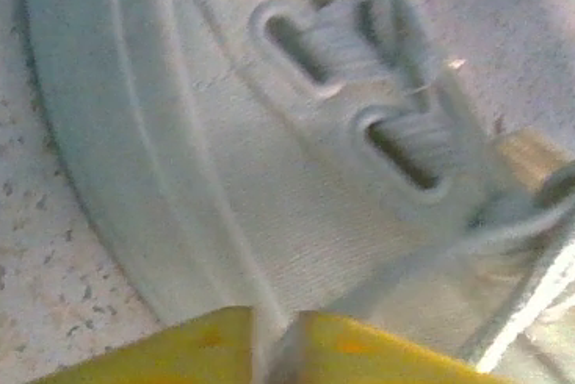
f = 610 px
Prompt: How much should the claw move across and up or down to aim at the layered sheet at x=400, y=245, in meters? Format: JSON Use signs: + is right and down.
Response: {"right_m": null, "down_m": null}

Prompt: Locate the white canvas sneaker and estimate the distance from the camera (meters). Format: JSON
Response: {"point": [282, 138], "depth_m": 0.126}

